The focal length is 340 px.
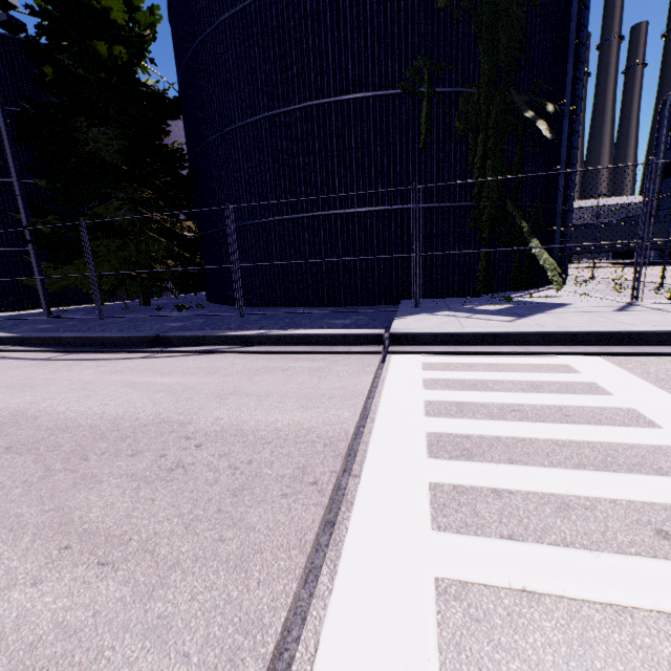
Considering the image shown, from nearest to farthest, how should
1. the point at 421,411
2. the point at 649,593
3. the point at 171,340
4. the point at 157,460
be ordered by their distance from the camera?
the point at 649,593
the point at 157,460
the point at 421,411
the point at 171,340

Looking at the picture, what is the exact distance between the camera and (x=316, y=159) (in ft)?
33.6

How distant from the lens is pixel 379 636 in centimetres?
132

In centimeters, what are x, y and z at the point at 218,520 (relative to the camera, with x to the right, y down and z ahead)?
(-69, 110, 199)

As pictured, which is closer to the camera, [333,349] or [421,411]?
[421,411]

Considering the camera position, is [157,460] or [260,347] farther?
[260,347]

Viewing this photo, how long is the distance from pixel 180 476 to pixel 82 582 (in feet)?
2.75

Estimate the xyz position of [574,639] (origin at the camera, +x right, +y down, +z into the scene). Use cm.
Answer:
(91, 116, 128)

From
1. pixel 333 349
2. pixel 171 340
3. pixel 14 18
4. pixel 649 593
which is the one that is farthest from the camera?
pixel 14 18

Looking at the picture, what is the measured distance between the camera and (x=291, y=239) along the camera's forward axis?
11.1 m

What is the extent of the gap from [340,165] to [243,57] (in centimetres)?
470

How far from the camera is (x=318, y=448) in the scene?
2729mm

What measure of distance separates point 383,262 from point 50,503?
31.5 feet

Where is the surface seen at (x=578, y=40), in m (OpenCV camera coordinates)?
(7.68, -9.33, 10.61)

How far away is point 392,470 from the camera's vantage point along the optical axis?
2.38 meters

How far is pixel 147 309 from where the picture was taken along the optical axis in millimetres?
13625

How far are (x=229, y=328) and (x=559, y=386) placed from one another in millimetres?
6972

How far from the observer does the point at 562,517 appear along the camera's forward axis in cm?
187

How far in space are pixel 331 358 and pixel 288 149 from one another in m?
8.11

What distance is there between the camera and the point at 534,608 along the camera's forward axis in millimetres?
1397

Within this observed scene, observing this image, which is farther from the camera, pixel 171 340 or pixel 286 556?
pixel 171 340

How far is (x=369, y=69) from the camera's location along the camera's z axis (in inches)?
373

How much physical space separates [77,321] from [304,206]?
841cm
